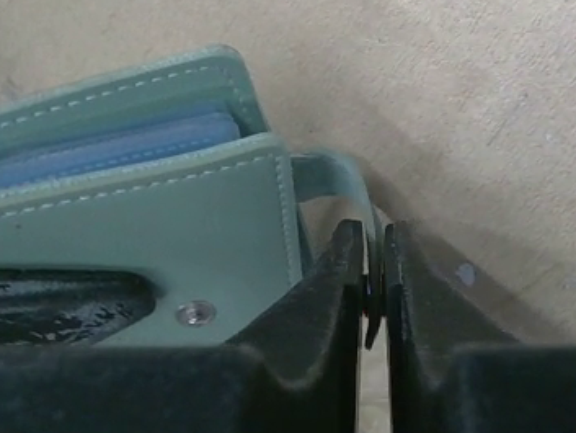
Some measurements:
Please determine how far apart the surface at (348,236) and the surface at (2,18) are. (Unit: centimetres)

Estimated: 18.9 centimetres.

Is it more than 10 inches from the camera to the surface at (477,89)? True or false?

false

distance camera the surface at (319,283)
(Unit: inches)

It's about 4.1 inches away.

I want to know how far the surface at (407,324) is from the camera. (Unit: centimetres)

I'd say 8.6 centimetres.

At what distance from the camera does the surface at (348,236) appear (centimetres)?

About 13.1 centimetres from the camera.

